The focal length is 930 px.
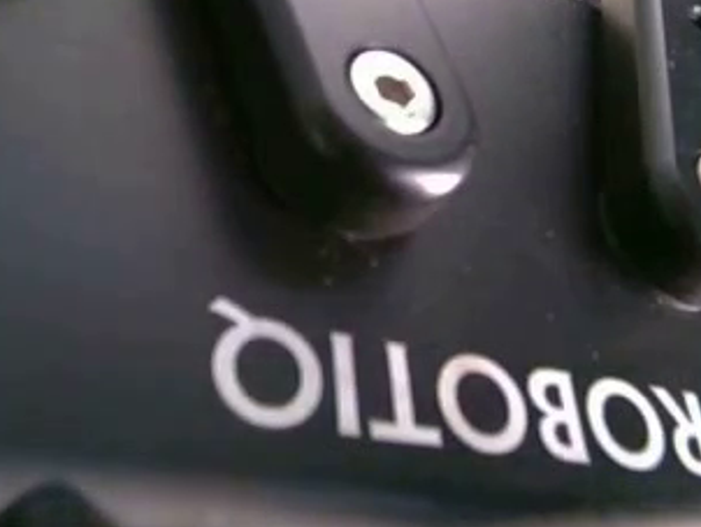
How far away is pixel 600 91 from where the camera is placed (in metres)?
0.102

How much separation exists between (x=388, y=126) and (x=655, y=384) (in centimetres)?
3.5

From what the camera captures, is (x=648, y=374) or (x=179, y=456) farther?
(x=648, y=374)

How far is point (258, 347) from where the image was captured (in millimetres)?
68

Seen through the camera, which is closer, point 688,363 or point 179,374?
point 179,374

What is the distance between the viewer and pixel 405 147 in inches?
2.84

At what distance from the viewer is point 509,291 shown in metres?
0.081

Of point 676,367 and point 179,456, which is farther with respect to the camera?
point 676,367

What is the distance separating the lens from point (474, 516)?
0.069m

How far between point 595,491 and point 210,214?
3.8cm

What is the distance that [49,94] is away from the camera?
7.0cm

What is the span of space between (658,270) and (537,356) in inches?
0.72

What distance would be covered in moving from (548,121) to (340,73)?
0.031 metres

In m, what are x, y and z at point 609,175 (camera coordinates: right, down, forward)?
(0.026, -0.009, 0.093)

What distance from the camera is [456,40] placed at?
9.4 cm

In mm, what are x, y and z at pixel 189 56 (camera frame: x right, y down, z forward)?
(-14, -18, 78)

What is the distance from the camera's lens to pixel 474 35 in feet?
0.315

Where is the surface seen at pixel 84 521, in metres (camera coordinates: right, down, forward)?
(-0.016, 0.015, 0.056)

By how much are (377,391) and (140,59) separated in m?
0.033

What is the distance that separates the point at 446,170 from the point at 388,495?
0.083 ft

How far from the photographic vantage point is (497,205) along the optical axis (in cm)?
8.6
